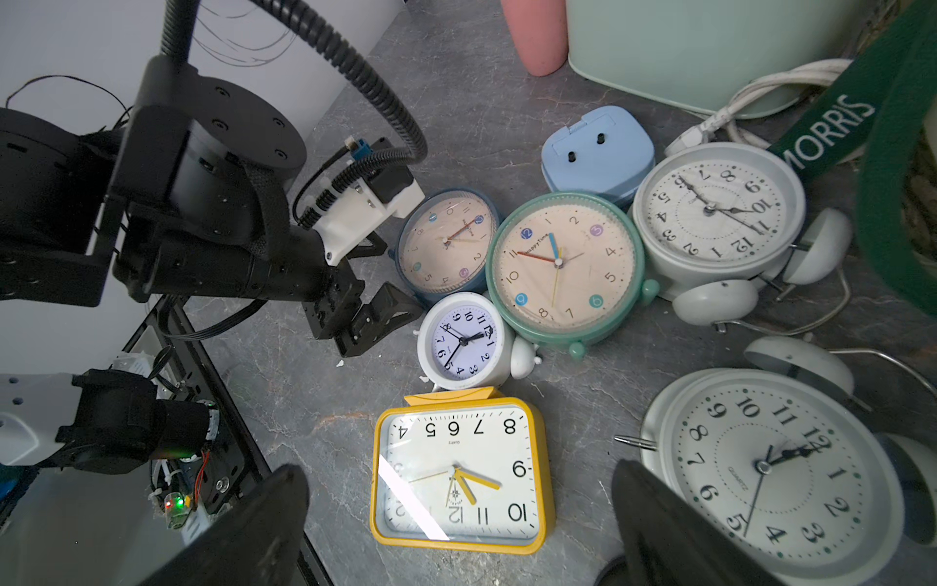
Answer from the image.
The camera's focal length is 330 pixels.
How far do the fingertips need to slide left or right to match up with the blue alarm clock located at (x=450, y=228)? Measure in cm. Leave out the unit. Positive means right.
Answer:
-1.2
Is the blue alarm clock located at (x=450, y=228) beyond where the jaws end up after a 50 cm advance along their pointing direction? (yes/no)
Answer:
No.
